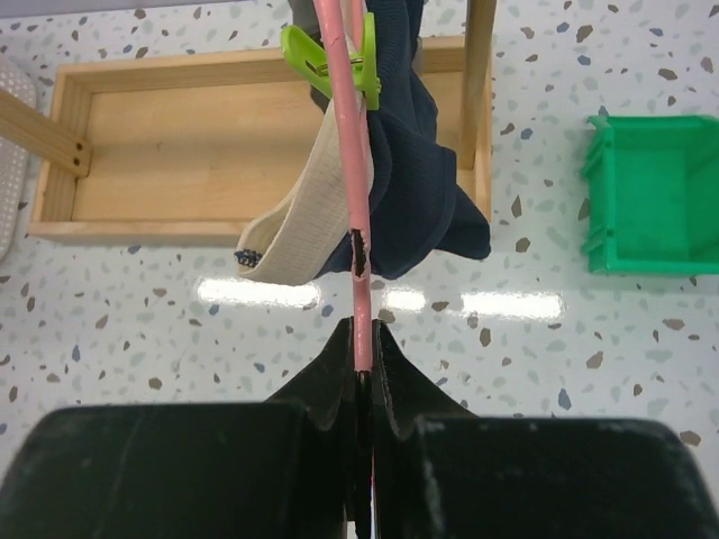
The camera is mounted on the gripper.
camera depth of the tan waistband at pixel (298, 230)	6 inches.
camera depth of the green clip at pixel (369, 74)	6 inches.
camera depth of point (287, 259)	7 inches.
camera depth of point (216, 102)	23 inches.
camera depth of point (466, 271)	20 inches.
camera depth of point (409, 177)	7 inches.
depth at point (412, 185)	8 inches.
